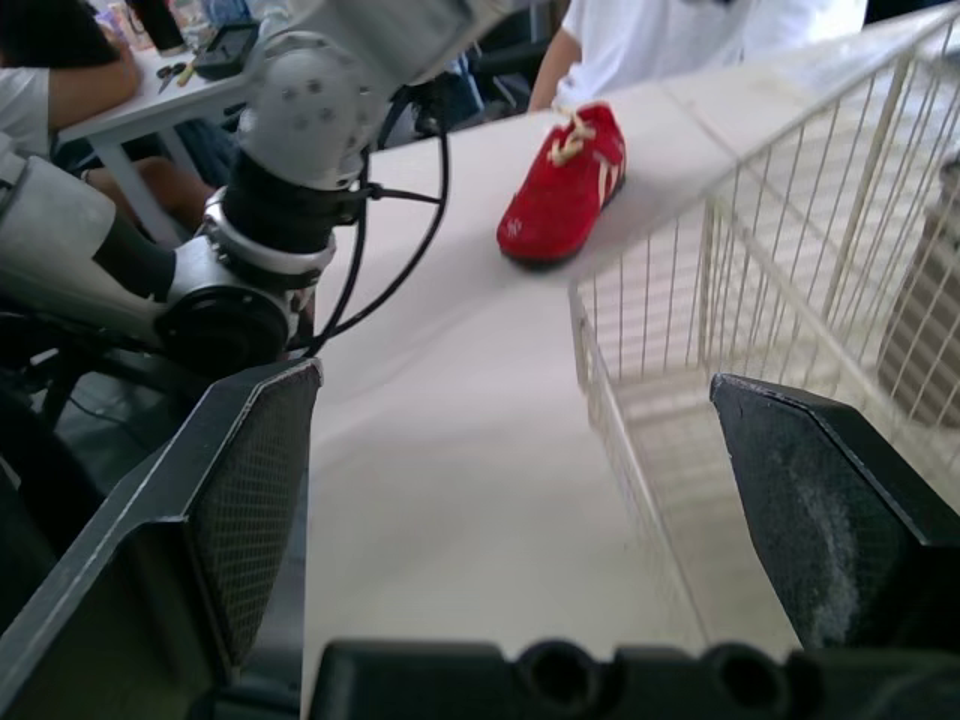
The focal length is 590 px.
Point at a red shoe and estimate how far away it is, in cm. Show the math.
Position in the image: (578, 173)
Opposite edges: (533, 166), (602, 209)
Apparent span = sqrt((602 - 533)^2 + (209 - 166)^2) = 81 px
Physical span: about 6.4 cm
Distance from the camera = focal length * physical span / apparent span = 590 * 6.4 / 81 = 46.6 cm
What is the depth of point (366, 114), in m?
0.258
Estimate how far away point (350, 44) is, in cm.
24.3
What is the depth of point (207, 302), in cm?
28.1
